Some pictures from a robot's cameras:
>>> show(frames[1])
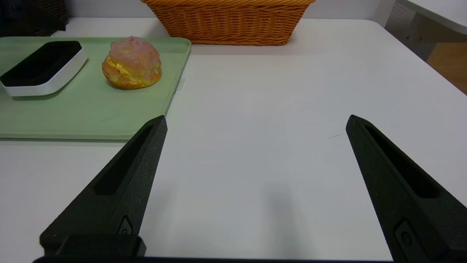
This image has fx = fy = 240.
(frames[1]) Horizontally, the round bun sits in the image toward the left.
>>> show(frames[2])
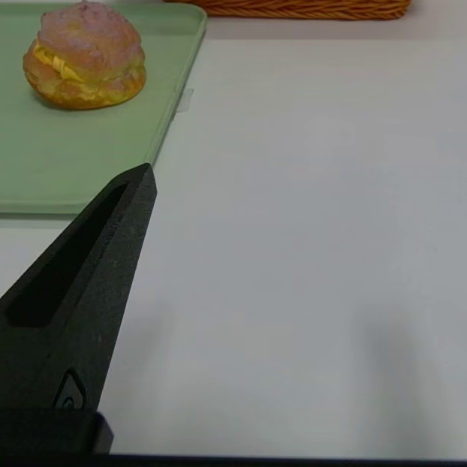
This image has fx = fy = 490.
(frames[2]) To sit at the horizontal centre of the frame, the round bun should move right.
